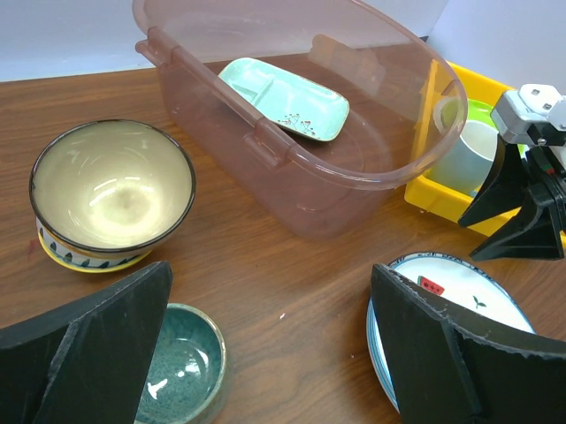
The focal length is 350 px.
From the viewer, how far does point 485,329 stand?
0.080 metres

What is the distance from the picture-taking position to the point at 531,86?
26.5cm

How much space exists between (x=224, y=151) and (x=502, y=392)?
16.16 inches

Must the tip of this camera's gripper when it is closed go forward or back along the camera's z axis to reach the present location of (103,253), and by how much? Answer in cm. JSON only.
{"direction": "forward", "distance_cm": 13.7}

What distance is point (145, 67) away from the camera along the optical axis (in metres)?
0.585

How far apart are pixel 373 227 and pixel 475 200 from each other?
144 mm

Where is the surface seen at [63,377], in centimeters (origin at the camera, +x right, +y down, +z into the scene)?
(-5.1, 3.7, 7.6)

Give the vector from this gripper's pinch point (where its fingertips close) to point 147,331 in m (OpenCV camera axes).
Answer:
(-0.042, 0.017, -0.026)

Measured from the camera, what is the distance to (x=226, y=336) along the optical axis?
1.190 ft

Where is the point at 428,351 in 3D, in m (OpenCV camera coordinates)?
(0.037, 0.036, 0.090)

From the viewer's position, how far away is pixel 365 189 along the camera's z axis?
316 millimetres

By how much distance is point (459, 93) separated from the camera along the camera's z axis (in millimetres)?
428

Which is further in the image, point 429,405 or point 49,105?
point 49,105

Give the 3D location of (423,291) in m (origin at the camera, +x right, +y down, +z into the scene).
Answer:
(0.043, 0.024, 0.109)

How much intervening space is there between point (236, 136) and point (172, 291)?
0.603 ft

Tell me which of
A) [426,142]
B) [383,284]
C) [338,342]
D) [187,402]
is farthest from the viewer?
[426,142]

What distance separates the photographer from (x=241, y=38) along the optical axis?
58.7 centimetres

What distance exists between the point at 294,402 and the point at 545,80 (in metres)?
0.788

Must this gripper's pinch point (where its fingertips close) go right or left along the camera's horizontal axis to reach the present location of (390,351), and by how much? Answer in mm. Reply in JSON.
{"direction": "right", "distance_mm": 44}

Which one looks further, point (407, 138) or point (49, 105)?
point (407, 138)

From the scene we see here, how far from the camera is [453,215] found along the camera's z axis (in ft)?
1.659

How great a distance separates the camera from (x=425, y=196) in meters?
0.495

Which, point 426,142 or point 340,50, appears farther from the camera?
point 340,50

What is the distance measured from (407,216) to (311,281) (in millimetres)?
190

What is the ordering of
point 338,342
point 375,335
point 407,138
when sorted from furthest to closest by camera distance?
point 407,138, point 338,342, point 375,335

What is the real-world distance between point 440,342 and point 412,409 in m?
0.032

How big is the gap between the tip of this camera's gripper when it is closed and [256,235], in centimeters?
29.3
